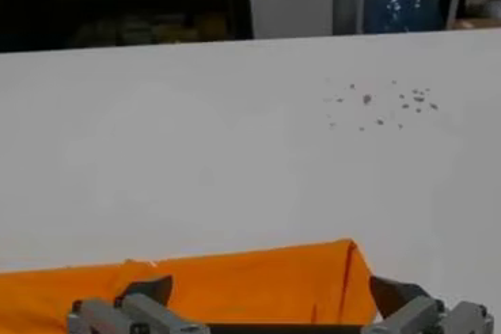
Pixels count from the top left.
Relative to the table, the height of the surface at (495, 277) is 0.0in.
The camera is 11.5in above the table.
